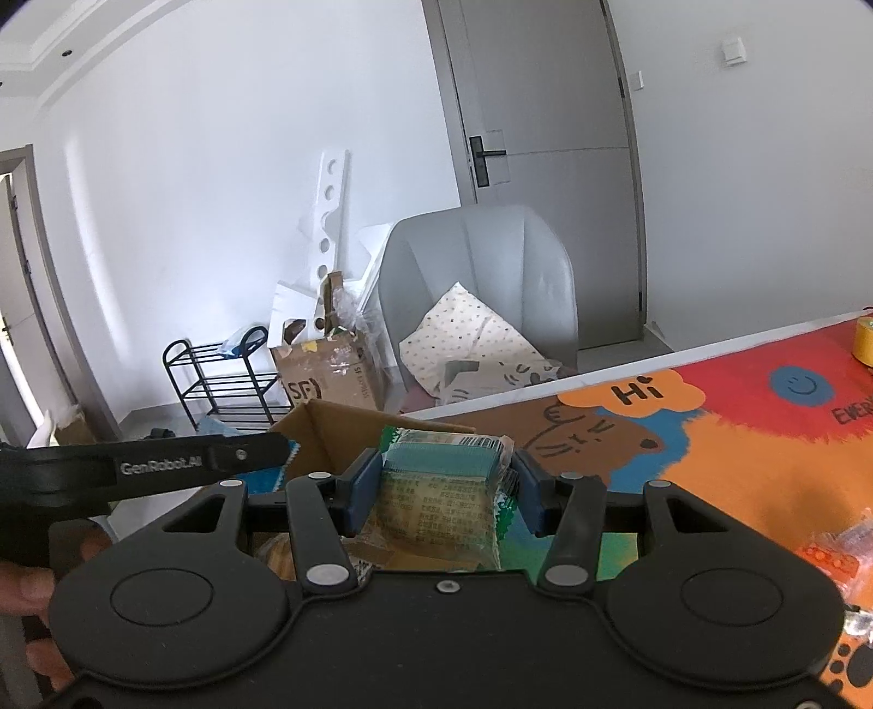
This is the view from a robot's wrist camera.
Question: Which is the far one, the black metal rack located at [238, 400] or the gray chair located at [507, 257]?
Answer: black metal rack

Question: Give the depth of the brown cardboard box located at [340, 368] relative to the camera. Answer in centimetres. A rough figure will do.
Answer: 166

